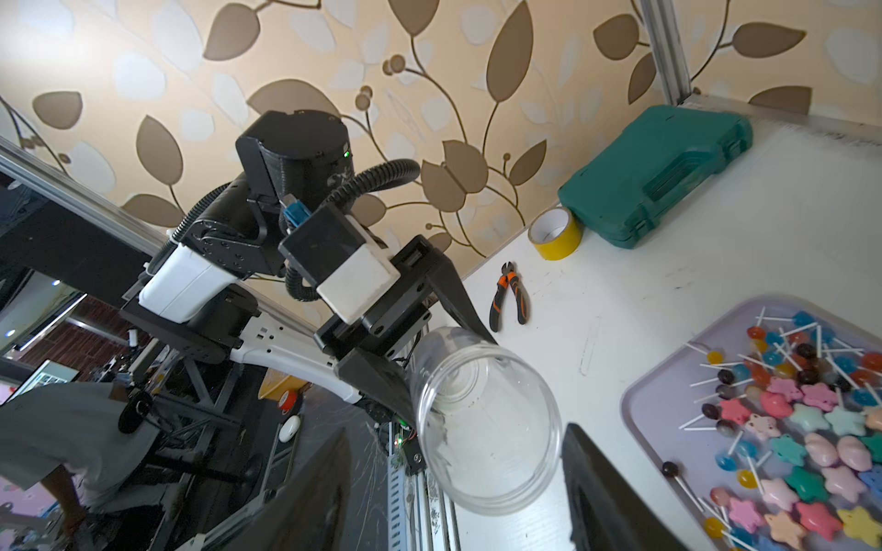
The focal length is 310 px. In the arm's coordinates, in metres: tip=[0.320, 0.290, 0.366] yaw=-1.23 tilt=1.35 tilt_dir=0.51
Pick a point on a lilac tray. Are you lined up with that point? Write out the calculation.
Lilac tray: at (657, 400)
Going straight down, the gripper lands: below the image
Gap right in the image ≈ 0.042 m
Gap up in the image ≈ 0.139 m
Image right, in the arm's axes = (cos(yaw), sin(yaw)) = (cos(-1.23), sin(-1.23)) = (0.334, -0.942)
Image up, in the arm's axes = (-sin(yaw), cos(yaw)) = (0.942, 0.334)
Move = gap right * image right + gap up * image up = 0.042 * (0.334, -0.942) + 0.139 * (0.942, 0.334) = (0.145, 0.007) m
Target = tip + move = (0.320, 0.290) + (0.145, 0.007) = (0.465, 0.297) m
Distance to move = sqrt(0.145^2 + 0.007^2) = 0.145 m
Lined up (within 0.02 m)? 0.145 >= 0.02, so no
